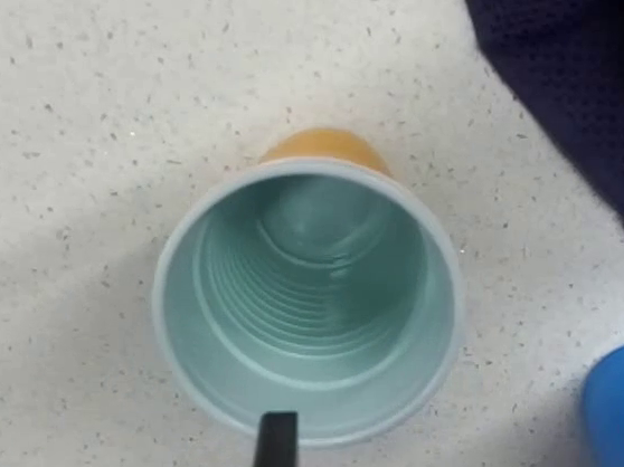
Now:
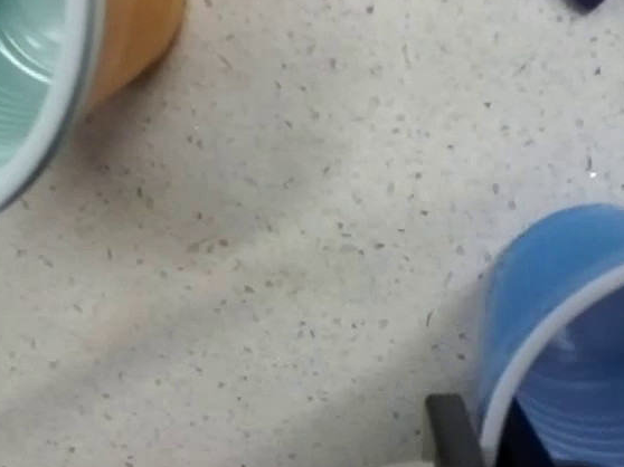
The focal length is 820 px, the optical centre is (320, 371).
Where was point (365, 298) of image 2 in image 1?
[474, 393]
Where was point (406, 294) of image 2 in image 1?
[502, 392]
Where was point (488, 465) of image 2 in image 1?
on the gripper
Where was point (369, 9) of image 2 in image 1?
[503, 226]
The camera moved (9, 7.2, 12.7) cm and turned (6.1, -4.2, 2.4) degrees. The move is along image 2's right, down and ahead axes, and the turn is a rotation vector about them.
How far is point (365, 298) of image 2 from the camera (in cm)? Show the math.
In image 1: (474, 393)
Lens distortion: small
Corrected for the turn = (474, 393) rotated by (-6.1, 4.2, -2.4) degrees = (541, 474)
Disparity in x = 541 - 365 = 176 px
Pixels from centre = 541 - 320 = 221 px
Depth = (focal length × move right - pixels from centre × move ahead) / disparity = (820 × 9 - 221 × 12.7) / 176 = (7380 - 2806.7) / 176 = 4573.3 / 176 = 26.0 cm
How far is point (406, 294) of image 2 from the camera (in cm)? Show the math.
In image 1: (502, 392)
Lens distortion: small
Corrected for the turn = (502, 392) rotated by (-6.1, 4.2, -2.4) degrees = (571, 472)
Disparity in y = 472 - 294 = 178 px
Pixels from centre = 472 - 371 = 101 px
Depth = (focal length × move down - pixels from centre × move ahead) / disparity = (820 × 7.2 - 101 × 12.7) / 178 = (5904 - 1282.7) / 178 = 4621.3 / 178 = 26.0 cm
